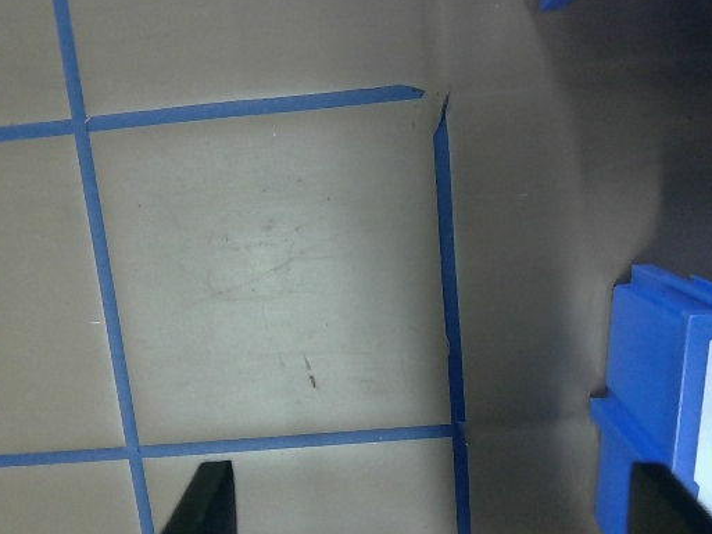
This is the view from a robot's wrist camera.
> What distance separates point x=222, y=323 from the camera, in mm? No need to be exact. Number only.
459
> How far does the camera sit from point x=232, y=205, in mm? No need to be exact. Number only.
443
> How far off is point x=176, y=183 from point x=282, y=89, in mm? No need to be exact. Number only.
97
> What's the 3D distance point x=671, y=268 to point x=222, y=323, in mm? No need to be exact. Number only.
312
